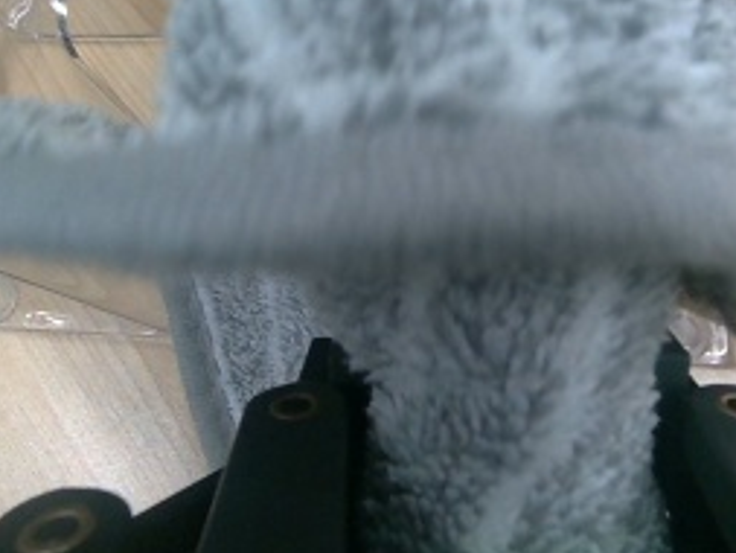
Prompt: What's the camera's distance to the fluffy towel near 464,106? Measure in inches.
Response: approx. 2.6 in

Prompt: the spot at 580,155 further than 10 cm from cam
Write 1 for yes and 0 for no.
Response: 0

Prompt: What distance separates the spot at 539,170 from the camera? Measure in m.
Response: approx. 0.063 m

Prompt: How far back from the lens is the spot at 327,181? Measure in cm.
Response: approx. 6.8 cm

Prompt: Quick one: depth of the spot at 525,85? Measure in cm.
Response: approx. 6.4 cm

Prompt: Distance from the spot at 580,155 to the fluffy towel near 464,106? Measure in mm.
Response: approx. 13 mm

